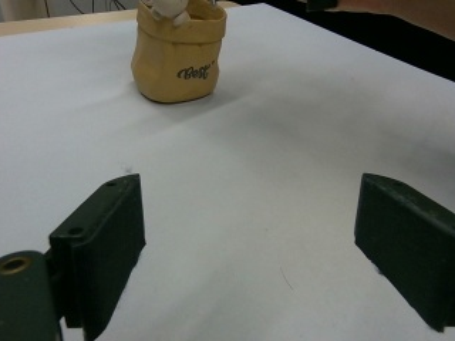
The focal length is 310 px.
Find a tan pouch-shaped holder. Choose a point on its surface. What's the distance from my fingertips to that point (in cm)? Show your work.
Where the fingertips would meet: pixel (252, 191), depth ≈ 11.4 cm
Tan pouch-shaped holder: pixel (178, 57), depth ≈ 26.2 cm
Ahead = object depth − fingertip depth = 26.2 − 11.4 = 14.8 cm
Right of the fingertips ≈ -5.0 cm
Down from the fingertips ≈ -10.4 cm
Distance = √(ahead² + right² + down²) = √(14.8² + (-5.0)² + (-10.4)²) = 18.8 cm
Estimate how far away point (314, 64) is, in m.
0.431
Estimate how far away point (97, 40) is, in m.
0.375
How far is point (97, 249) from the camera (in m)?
0.065
